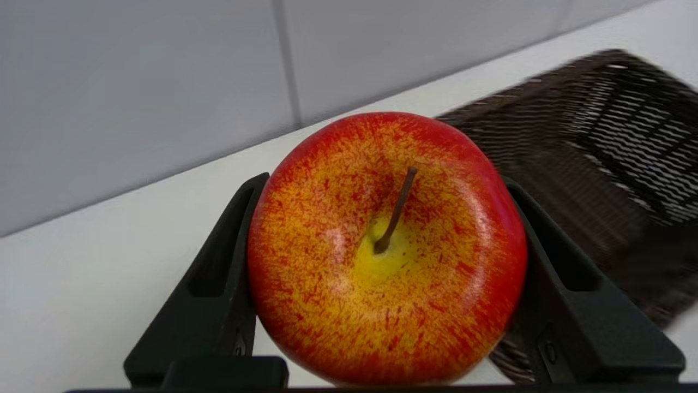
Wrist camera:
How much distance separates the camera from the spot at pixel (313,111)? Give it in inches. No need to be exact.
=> 17 in
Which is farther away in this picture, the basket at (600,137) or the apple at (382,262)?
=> the basket
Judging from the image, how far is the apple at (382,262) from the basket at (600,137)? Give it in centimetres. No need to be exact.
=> 41 cm
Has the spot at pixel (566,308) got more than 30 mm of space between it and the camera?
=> yes
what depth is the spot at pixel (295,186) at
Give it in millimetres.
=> 81 mm
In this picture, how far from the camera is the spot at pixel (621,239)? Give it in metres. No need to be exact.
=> 0.34 m
